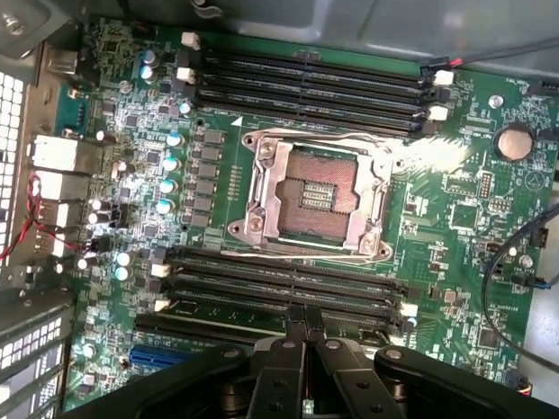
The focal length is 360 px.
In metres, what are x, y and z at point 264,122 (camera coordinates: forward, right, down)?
(0.219, -0.009, -0.054)

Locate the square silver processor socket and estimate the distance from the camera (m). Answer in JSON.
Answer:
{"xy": [315, 195], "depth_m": 0.218}

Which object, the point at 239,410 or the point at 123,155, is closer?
the point at 239,410

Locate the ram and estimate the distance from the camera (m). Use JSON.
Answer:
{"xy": [242, 306], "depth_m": 0.217}

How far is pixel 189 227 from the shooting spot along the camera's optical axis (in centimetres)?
22.1

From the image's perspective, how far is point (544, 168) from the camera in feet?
0.71

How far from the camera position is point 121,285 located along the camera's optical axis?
223 millimetres

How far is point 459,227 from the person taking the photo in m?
0.22

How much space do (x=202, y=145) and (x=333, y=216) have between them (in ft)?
0.30

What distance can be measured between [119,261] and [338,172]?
144 millimetres

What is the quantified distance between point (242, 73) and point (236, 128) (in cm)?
3.3

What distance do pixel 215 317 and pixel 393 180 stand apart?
13.5 centimetres

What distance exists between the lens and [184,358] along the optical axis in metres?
0.22

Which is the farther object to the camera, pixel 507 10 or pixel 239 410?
pixel 507 10

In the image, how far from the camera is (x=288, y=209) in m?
0.22

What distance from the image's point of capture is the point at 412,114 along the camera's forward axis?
21.2 centimetres

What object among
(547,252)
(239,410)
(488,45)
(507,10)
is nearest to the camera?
(239,410)

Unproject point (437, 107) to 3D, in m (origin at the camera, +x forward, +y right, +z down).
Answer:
(0.200, 0.089, -0.058)

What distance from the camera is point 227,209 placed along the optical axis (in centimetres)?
22.0
